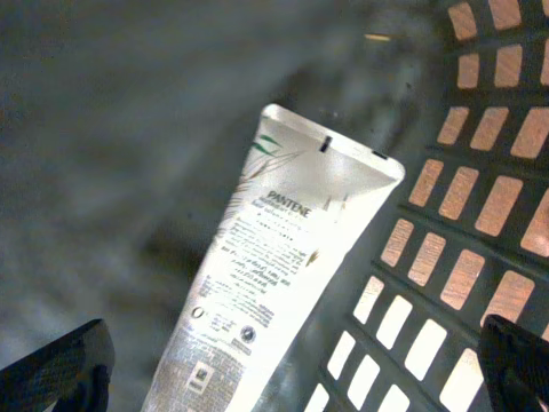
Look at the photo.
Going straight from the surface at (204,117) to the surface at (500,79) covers 144 mm.
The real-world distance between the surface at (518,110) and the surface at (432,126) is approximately 48 mm.
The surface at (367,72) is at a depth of 202 mm.
